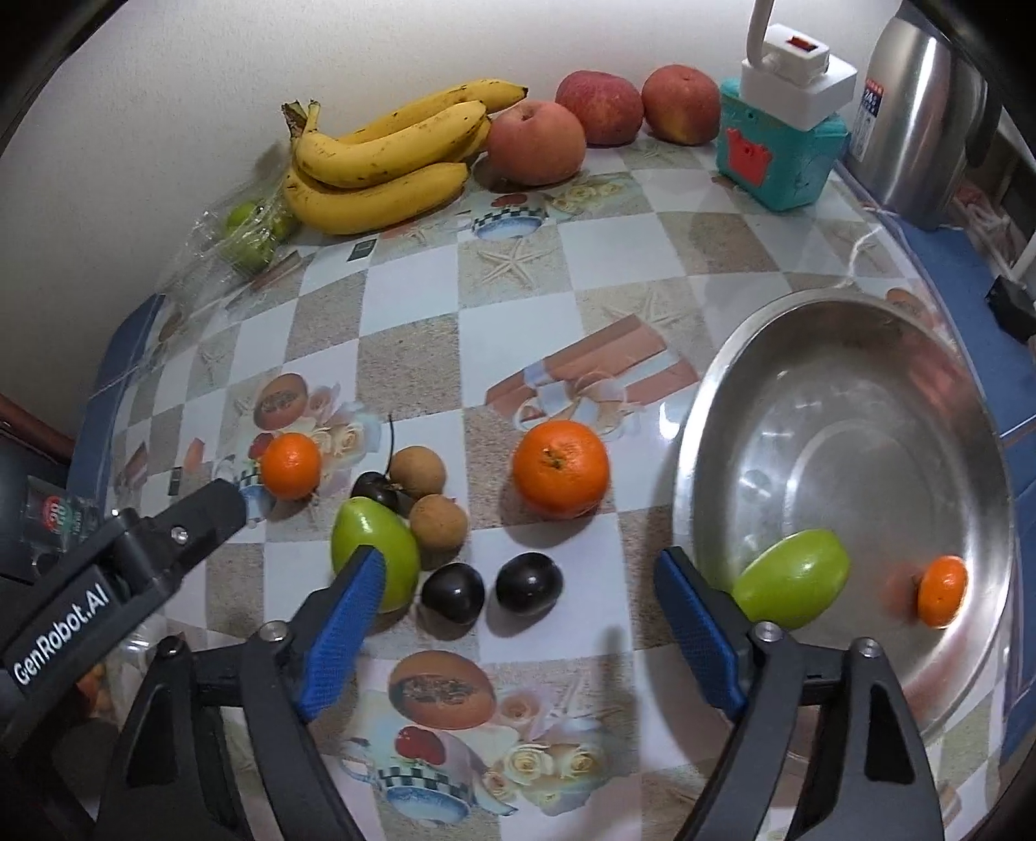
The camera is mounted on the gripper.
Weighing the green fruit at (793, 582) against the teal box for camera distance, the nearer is the green fruit.
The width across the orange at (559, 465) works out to 3.7 centimeters.
